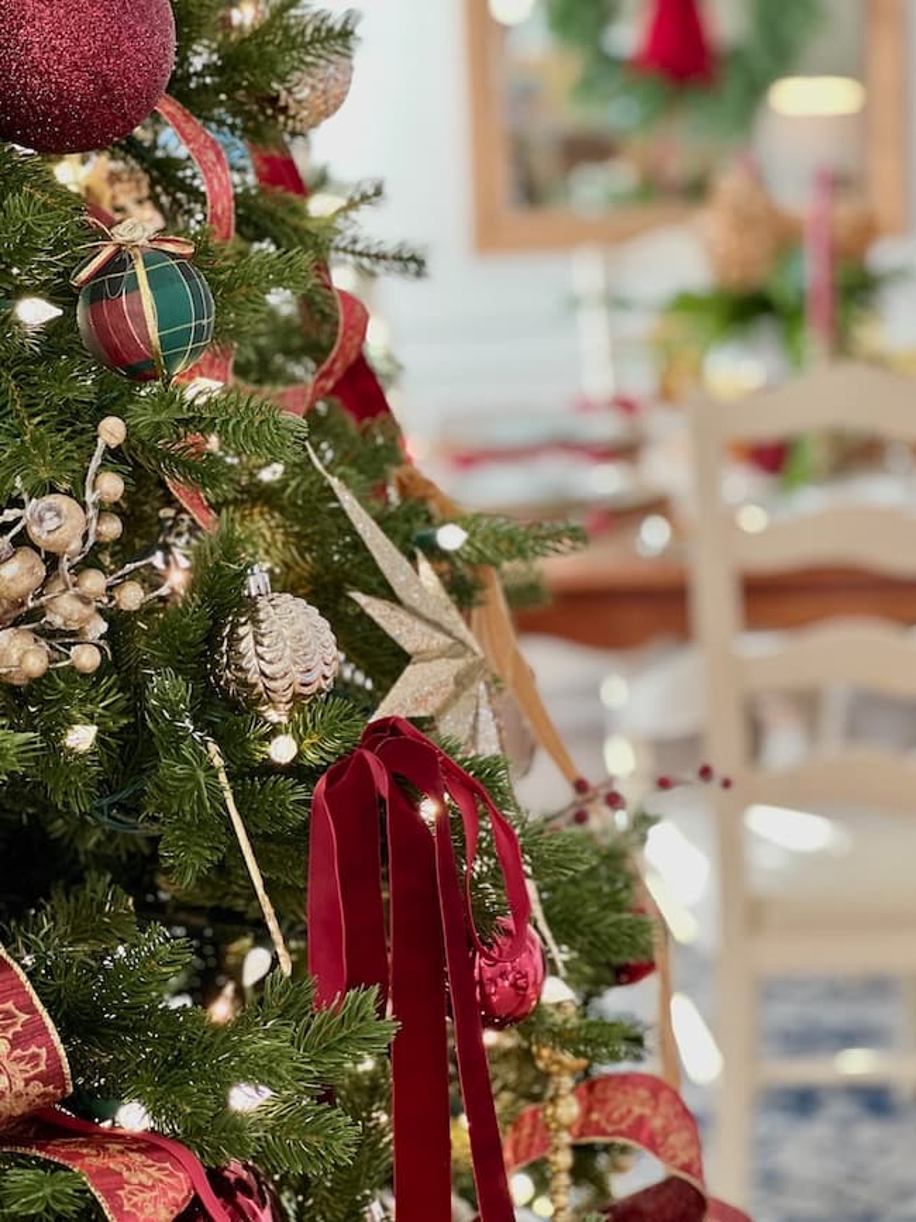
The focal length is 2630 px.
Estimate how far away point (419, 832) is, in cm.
149.0
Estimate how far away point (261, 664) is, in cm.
145.7
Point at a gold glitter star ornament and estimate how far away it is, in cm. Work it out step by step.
Location: (427, 643)
Edge pixels: (314, 457), (484, 753)
Size in pixels = √((484 - 314)² + (753 - 457)²) = 341 px
Actual size ≈ 21.3 cm
Distance = focal length × actual size / size in pixels = 2630 × 21.3 / 341 = 164.3 cm
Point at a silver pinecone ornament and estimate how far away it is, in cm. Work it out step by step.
Location: (275, 651)
Edge pixels: (262, 570), (276, 722)
Size in pixels = √((276 - 262)² + (722 - 570)²) = 153 px
Actual size ≈ 8.5 cm
Distance = focal length × actual size / size in pixels = 2630 × 8.5 / 153 = 146.1 cm
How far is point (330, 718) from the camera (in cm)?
147.4
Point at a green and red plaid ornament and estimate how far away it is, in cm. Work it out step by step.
Location: (144, 305)
Edge pixels: (117, 226), (168, 378)
Size in pixels = √((168 - 117)² + (378 - 226)²) = 160 px
Actual size ≈ 8.9 cm
Distance = focal length × actual size / size in pixels = 2630 × 8.9 / 160 = 146.3 cm
